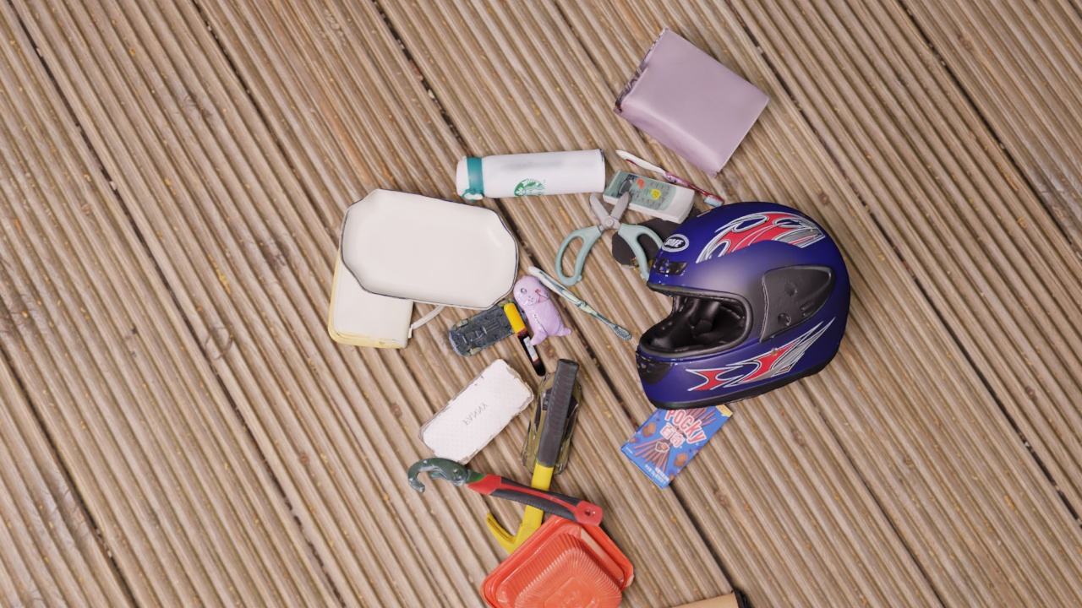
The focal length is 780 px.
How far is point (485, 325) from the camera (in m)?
1.145
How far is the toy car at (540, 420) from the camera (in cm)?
114.5
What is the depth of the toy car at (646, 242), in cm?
119.1
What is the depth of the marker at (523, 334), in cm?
115.6
